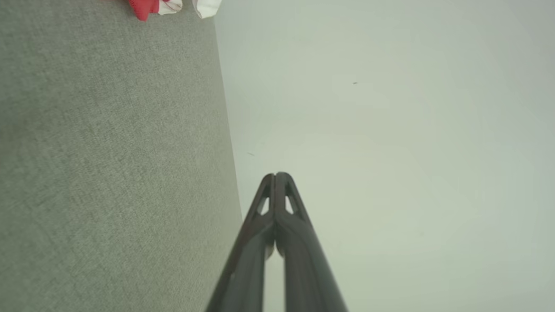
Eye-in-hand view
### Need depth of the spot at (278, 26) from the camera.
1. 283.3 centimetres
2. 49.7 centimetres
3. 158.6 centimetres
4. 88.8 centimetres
2

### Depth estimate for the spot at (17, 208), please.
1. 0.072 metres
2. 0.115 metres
2

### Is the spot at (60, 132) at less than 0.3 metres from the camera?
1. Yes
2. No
1

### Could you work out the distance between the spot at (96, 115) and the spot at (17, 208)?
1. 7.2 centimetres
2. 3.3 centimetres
1

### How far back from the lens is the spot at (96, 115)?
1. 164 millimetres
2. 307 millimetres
1

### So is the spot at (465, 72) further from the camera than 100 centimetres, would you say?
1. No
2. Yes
1

